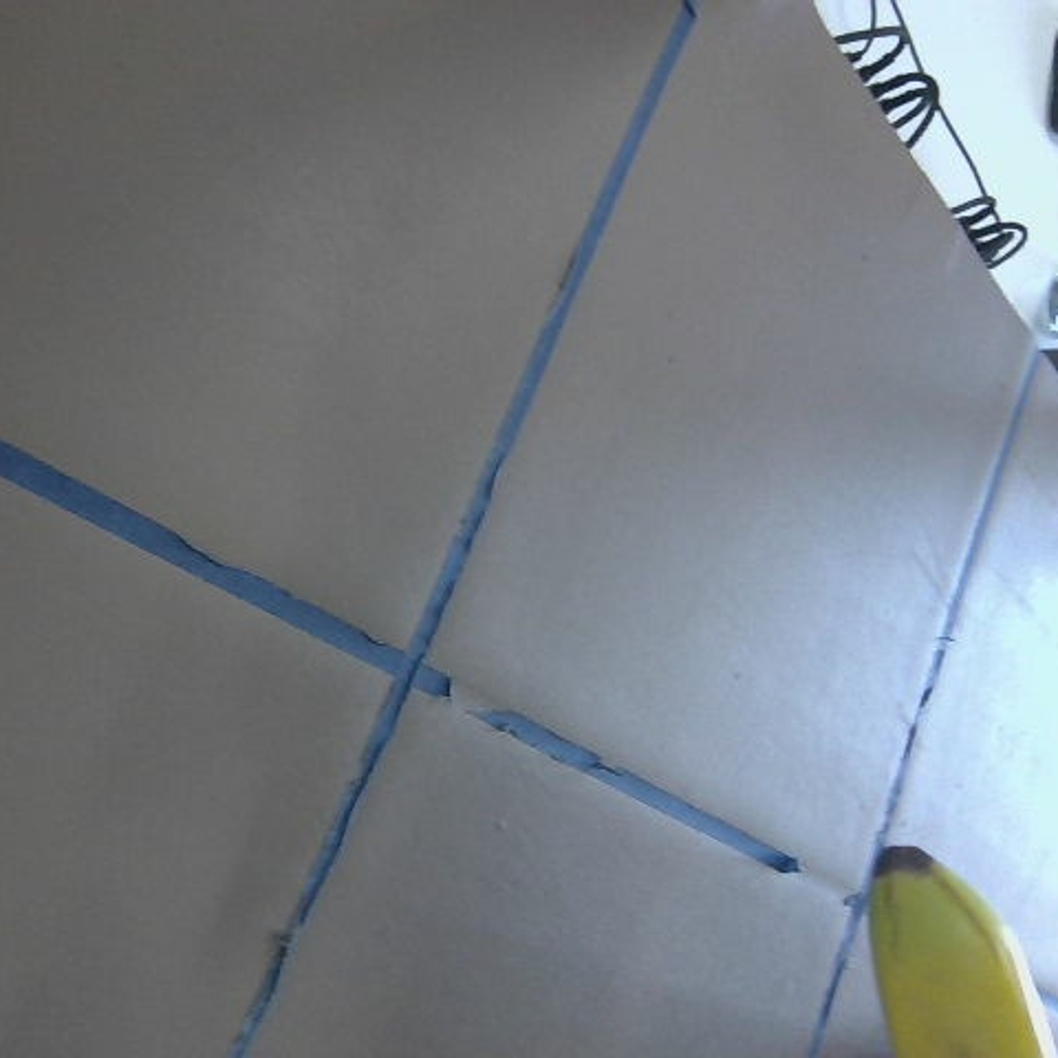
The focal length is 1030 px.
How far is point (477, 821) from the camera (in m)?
0.430
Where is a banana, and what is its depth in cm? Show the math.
Pixel: (959, 992)
Edge pixels: (875, 973), (1017, 941)
Apparent size = sqrt((1017 - 875)**2 + (973 - 941)**2) = 146 px
Real size ~ 3.3 cm
Depth = focal length * real size / apparent size = 1030 * 3.3 / 146 = 23.3 cm
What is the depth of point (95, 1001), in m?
0.336
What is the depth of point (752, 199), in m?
0.511
